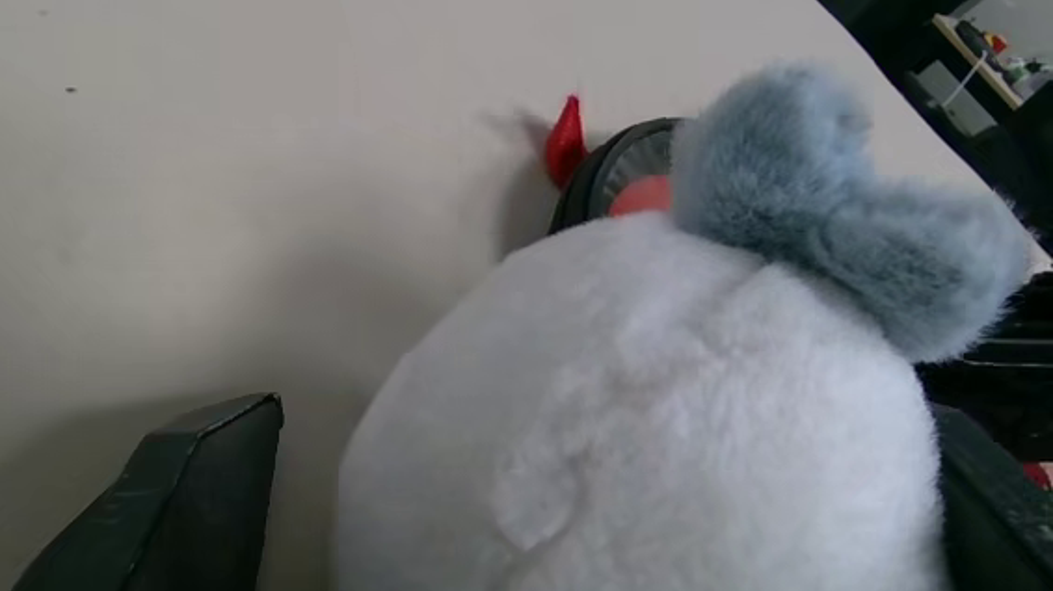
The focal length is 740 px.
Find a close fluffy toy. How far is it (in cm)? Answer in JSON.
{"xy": [663, 491], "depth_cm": 6.7}
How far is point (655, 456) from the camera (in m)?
0.069
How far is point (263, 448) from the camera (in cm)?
9.1
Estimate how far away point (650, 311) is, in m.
0.078
